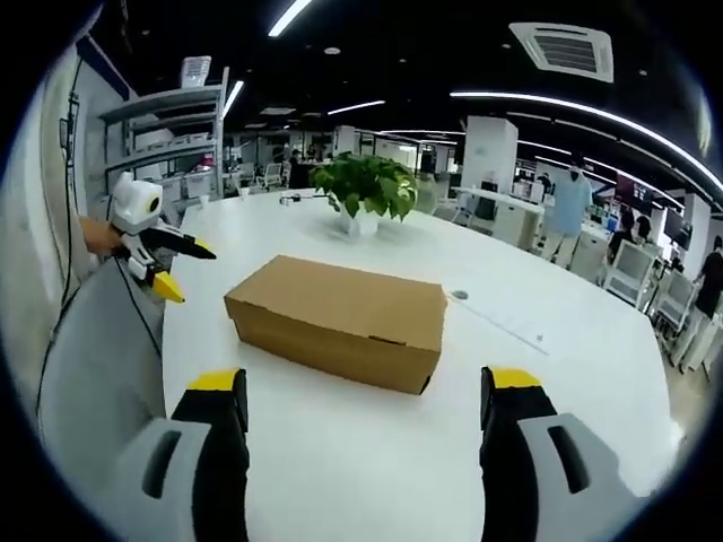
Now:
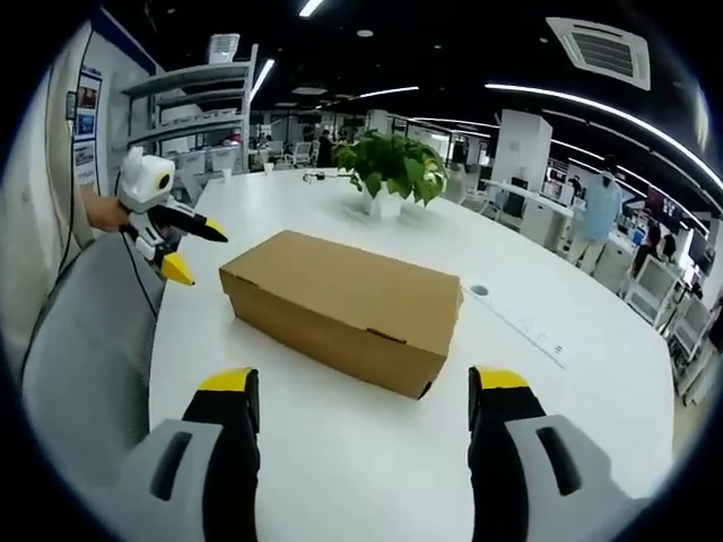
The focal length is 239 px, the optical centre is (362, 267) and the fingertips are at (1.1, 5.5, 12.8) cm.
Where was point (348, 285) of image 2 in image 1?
[345, 301]
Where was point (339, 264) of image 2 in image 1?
[334, 283]
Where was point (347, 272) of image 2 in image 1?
[342, 290]
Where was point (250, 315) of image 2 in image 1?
[255, 337]
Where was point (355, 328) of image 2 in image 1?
[358, 336]
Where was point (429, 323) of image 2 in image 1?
[420, 326]
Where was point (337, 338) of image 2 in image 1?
[339, 347]
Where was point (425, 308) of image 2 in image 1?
[415, 314]
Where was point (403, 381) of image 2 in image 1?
[405, 379]
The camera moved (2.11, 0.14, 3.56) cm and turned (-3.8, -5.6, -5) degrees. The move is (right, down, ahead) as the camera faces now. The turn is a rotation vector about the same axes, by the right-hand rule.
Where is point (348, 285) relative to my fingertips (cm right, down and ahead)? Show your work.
Match in image 1: (345, 301)
Lens distortion: small
Corrected for the turn = (345, 301) rotated by (3.8, 5.6, 5) degrees = (366, 284)
Disparity in x = 366 - 348 = 18 px
Pixels from centre = 366 - 362 = 4 px
Depth = (focal length * move right - pixels from centre * move ahead) / disparity = (239 * 2.11 - 4 * 3.56) / 18 = (504.29 - 14.24) / 18 = 490.05 / 18 = 27.2 cm
Right of the camera = (x - centre x) * depth / focal length = (348 - 362) * 27.2 / 239 = -1.6 cm
Down from the camera = (y - centre y) * depth / focal length = (285 - 267) * 27.2 / 239 = 2.0 cm
Offset = (right, down, depth) - fingertips = (-1.6, 2.0, 27.2) - (1.1, 5.5, 12.8) = (-2.7, -3.5, 14.4) cm
Would closing now pinch that exact spot? no
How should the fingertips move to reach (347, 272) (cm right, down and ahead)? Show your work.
Match in image 1: (342, 290)
Lens distortion: small
Corrected for the turn = (342, 290) rotated by (3.8, 5.6, 5) degrees = (364, 273)
Disparity in x = 364 - 347 = 17 px
Pixels from centre = 364 - 362 = 2 px
Depth = (focal length * move right - pixels from centre * move ahead) / disparity = (239 * 2.11 - 2 * 3.56) / 17 = (504.29 - 7.12) / 17 = 497.17 / 17 = 29.2 cm
Right of the camera = (x - centre x) * depth / focal length = (347 - 362) * 29.2 / 239 = -1.8 cm
Down from the camera = (y - centre y) * depth / focal length = (272 - 267) * 29.2 / 239 = 0.6 cm
Offset = (right, down, depth) - fingertips = (-1.8, 0.6, 29.2) - (1.1, 5.5, 12.8) = (-2.9, -4.9, 16.4) cm
Would closing now pinch that exact spot? no
